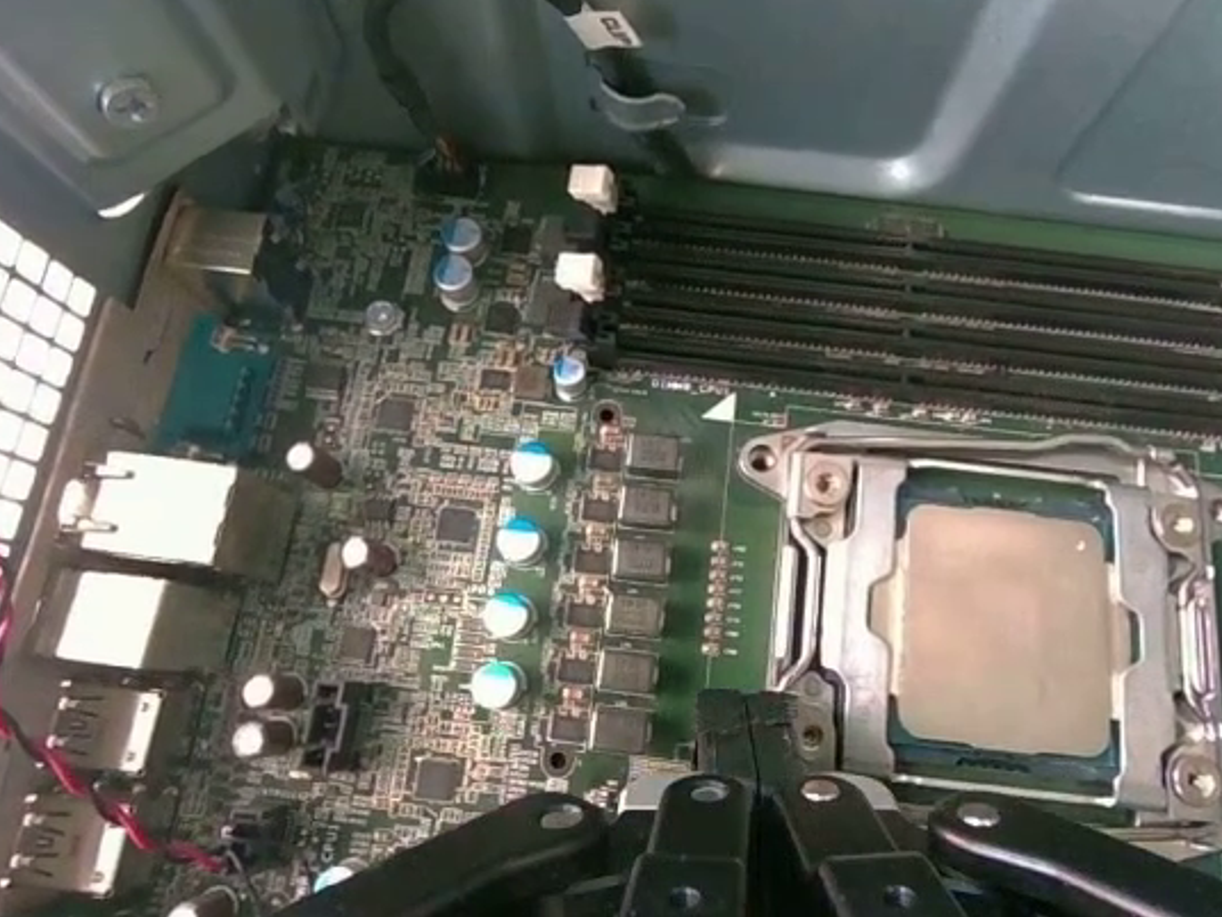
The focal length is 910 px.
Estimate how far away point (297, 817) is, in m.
0.159
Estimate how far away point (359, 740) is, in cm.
16.4
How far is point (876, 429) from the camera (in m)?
0.183
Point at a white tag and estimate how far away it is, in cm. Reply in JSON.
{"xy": [607, 35], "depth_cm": 16.5}
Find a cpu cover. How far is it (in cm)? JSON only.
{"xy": [846, 594], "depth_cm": 16.8}
